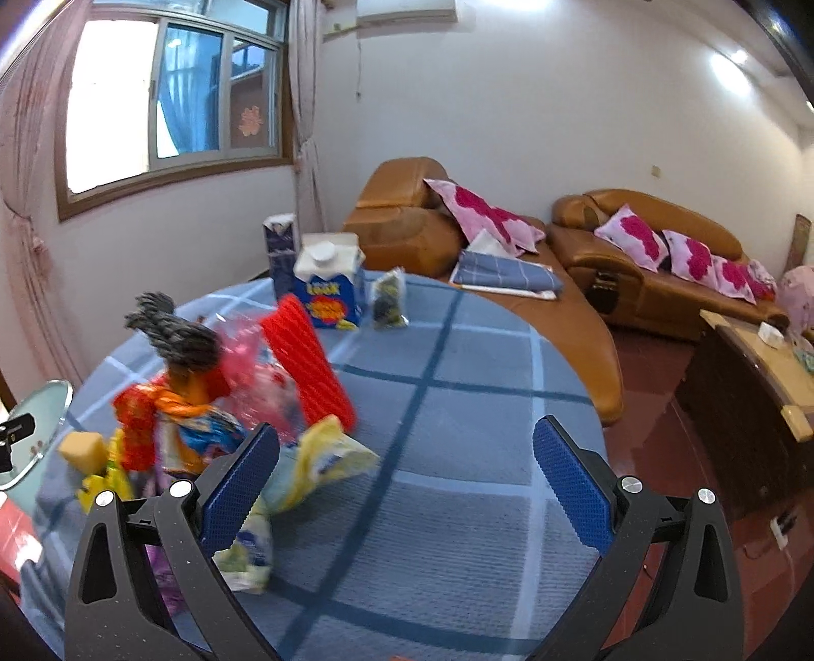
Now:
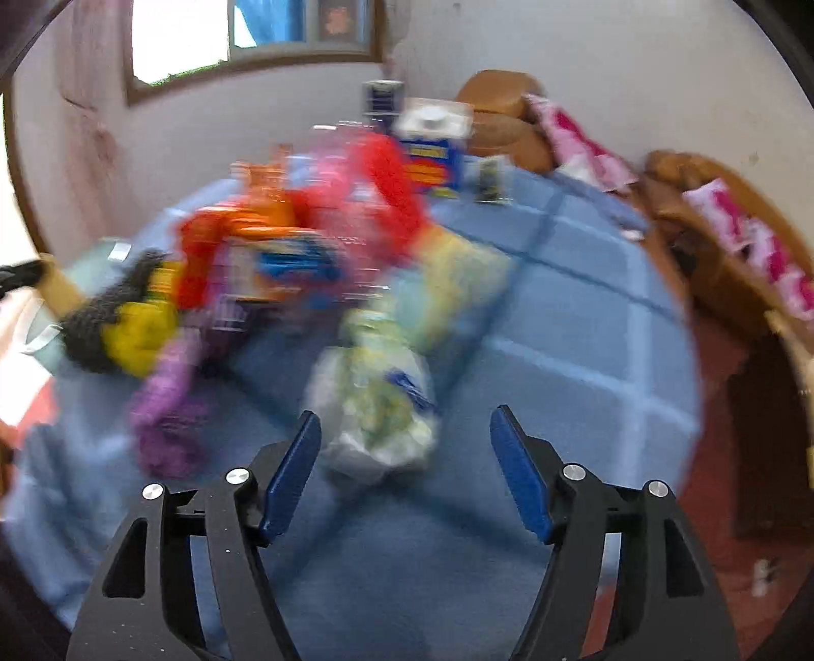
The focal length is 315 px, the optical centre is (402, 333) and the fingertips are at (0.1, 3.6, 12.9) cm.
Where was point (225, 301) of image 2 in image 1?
[162, 471]
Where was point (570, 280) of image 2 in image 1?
[469, 395]
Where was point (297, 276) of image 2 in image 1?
[214, 453]
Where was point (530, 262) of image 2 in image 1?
[429, 386]
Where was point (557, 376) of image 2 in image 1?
[458, 496]
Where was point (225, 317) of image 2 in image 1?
[166, 484]
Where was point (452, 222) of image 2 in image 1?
[350, 360]
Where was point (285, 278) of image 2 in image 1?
[206, 451]
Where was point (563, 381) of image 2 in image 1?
[465, 499]
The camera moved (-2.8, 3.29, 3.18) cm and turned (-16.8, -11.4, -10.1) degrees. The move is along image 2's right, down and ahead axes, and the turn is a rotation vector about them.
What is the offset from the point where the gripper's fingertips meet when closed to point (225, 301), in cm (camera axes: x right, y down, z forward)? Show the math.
Same point in image 1: (162, 471)
Lens distortion: too large to triangulate
Estimated depth ≈ 14.9 cm
Right of the camera ≈ -9.5 cm
Down from the camera ≈ -1.7 cm
From the fingertips = (right, down, depth) - fingertips = (-9.5, -1.7, 14.9) - (0.1, 3.6, 12.9) = (-9.6, -5.3, 2.0) cm
Between the fingers? no
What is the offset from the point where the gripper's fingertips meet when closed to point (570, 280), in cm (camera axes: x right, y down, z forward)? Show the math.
Same point in image 1: (469, 395)
Lens distortion: too large to triangulate
Estimated depth ≈ 21.9 cm
Right of the camera ≈ 13.1 cm
Down from the camera ≈ -4.1 cm
From the fingertips = (right, down, depth) - fingertips = (13.1, -4.1, 21.9) - (0.1, 3.6, 12.9) = (13.0, -7.7, 9.0) cm
Between the fingers? no
